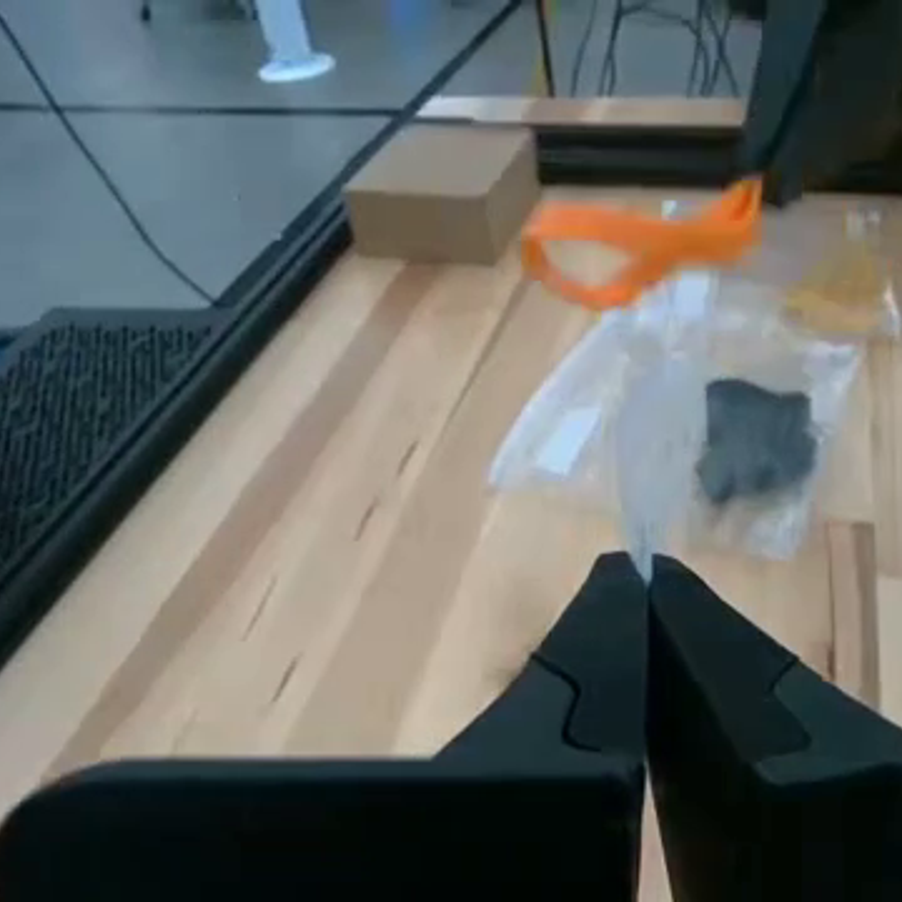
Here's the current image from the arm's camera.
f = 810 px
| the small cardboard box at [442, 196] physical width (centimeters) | 14 |
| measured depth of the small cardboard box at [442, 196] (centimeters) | 53 |
